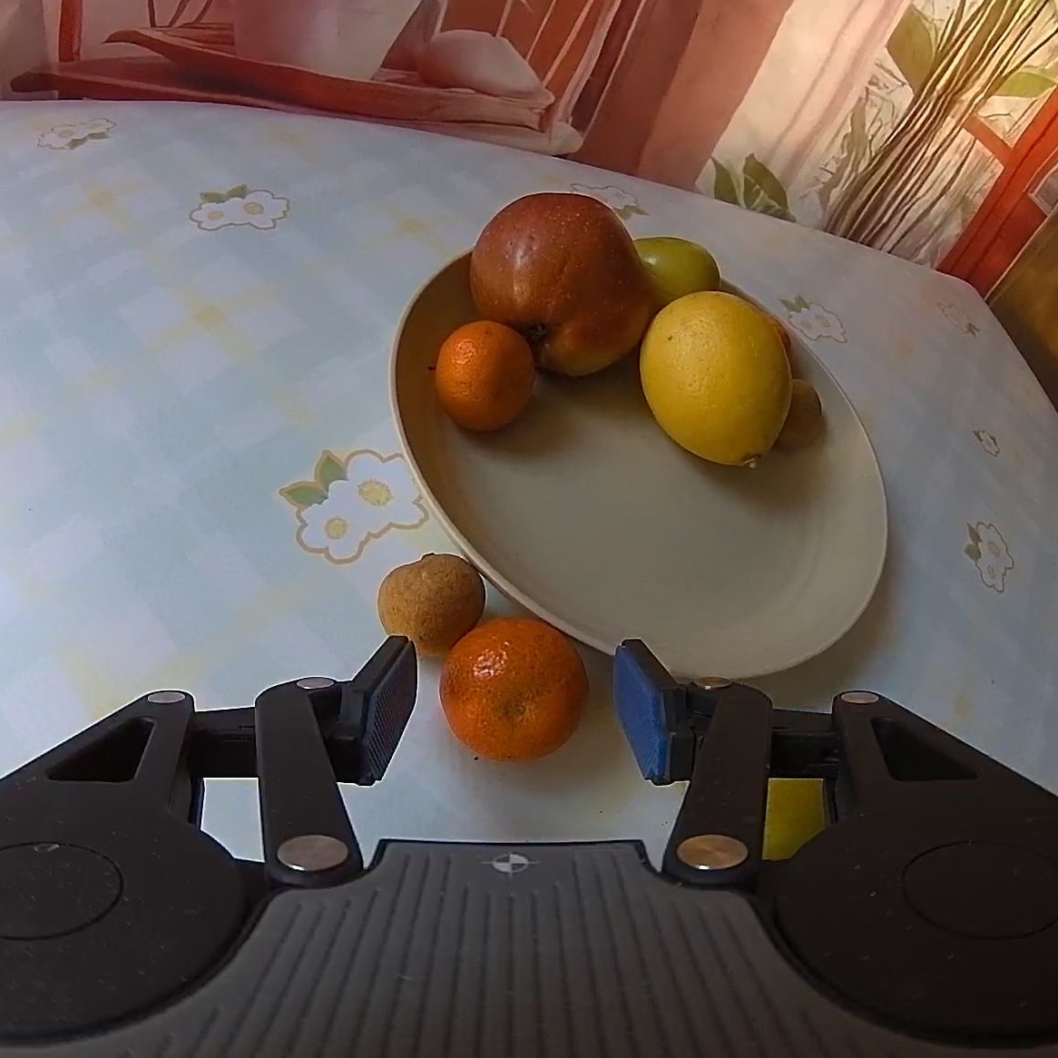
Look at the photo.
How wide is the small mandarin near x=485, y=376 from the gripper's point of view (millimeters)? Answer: Approximately 33 mm.
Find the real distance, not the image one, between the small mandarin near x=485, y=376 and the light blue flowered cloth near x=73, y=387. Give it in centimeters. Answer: Approximately 14.6 cm.
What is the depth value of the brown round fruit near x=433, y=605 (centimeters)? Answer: Approximately 17.1 cm.
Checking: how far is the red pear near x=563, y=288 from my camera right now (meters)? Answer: Approximately 0.218 m.
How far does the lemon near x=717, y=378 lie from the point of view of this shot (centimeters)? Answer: Approximately 21.8 cm.
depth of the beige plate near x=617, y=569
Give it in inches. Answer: Approximately 8.6 in.
